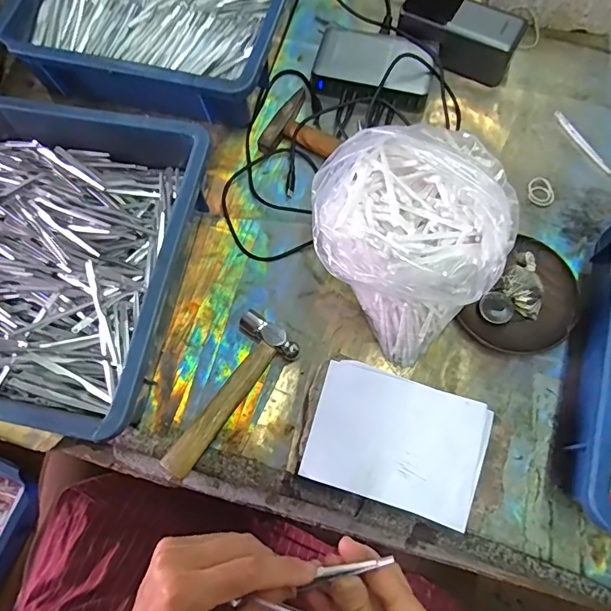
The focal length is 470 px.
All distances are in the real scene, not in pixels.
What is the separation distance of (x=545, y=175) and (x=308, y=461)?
37.5 centimetres

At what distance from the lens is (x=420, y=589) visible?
0.44 meters

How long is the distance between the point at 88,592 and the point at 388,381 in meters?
0.34

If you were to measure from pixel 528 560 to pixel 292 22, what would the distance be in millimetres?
611

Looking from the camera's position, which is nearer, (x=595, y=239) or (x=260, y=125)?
(x=595, y=239)

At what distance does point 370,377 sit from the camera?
0.38 meters

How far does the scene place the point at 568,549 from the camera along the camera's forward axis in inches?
14.73

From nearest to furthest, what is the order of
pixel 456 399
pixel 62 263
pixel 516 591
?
pixel 456 399 < pixel 62 263 < pixel 516 591

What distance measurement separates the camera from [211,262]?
18.22 inches

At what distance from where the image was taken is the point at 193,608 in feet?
0.83

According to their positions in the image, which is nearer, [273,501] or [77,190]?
[273,501]

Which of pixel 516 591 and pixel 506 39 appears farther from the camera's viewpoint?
pixel 516 591

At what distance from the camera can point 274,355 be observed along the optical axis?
42.5 centimetres

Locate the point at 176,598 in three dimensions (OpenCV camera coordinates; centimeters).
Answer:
(-6.9, 15.7, 24.9)

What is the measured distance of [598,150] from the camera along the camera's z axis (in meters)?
0.49

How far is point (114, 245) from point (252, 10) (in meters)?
0.33

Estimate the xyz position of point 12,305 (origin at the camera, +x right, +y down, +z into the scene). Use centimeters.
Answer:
(-27.0, 0.0, 43.0)

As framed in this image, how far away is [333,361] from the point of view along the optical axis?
0.39m

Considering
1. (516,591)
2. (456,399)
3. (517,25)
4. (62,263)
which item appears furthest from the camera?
(516,591)

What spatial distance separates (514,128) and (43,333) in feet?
1.70

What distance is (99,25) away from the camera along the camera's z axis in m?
0.52

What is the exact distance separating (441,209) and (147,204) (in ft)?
0.95

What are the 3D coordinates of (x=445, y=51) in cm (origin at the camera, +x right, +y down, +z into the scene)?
(15.3, -27.8, 50.9)
